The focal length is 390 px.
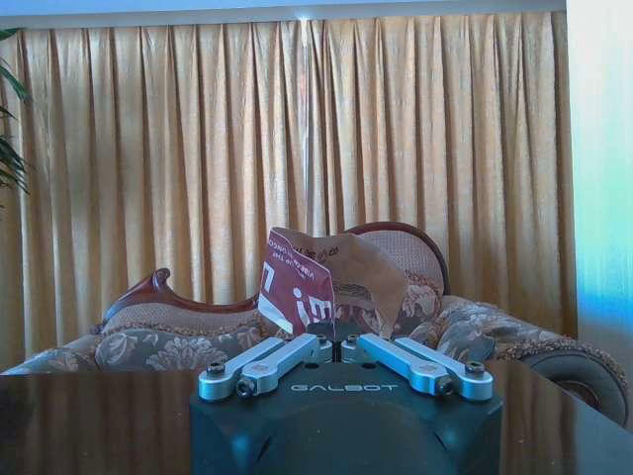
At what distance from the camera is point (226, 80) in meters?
2.39

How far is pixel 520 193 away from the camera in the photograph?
7.993 ft

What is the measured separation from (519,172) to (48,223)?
2973 mm

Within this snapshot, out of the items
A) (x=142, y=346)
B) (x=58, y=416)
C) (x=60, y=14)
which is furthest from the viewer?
(x=60, y=14)

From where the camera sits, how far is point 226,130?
2387 mm

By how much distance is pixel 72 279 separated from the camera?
2407mm

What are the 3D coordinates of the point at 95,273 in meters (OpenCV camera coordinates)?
(-1.368, 0.210, 2.428)

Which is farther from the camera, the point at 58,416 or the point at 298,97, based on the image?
the point at 298,97

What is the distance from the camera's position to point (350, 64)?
7.935ft

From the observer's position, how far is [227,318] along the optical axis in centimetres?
176.9

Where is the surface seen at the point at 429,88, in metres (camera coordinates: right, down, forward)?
(0.737, -0.954, 2.423)

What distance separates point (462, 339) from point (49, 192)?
2.50 m

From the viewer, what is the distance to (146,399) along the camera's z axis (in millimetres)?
555

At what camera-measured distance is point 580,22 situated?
75.26 inches

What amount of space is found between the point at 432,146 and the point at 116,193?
6.562ft

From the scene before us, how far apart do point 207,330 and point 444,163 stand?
67.60 inches

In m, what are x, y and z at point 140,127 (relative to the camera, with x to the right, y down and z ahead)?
(-1.066, -0.705, 2.397)

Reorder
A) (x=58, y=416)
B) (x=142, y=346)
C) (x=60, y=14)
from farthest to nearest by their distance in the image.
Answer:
(x=60, y=14) > (x=142, y=346) > (x=58, y=416)

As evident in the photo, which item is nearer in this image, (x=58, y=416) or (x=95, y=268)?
(x=58, y=416)

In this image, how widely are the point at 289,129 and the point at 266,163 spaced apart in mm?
255

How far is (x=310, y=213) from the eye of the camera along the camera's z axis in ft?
7.84

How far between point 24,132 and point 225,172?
1.27m
